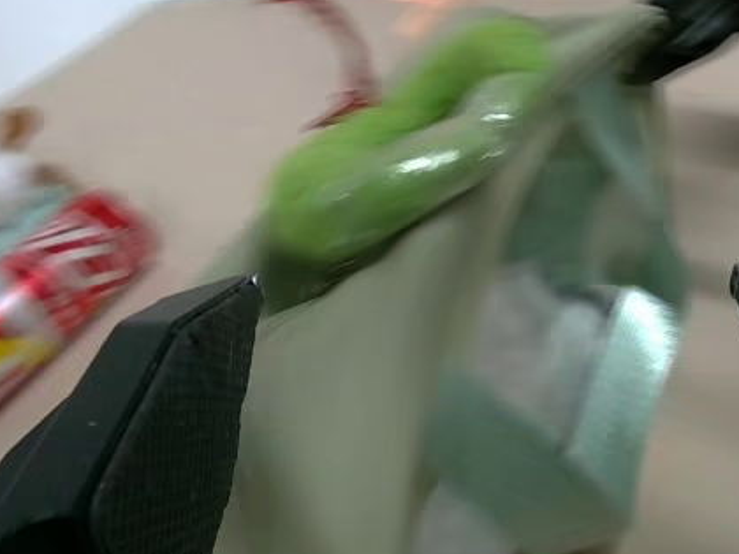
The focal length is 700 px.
How far from the camera would you say the point at (354, 280) is? [cm]
Answer: I'd estimate 14.1 cm.
What's the distance to the cans from the camera position? [cm]
Answer: Depth: 35.3 cm.
Let me check the distance from the point at (343, 127) to the point at (143, 229). [cm]
Answer: Estimated: 27.0 cm.
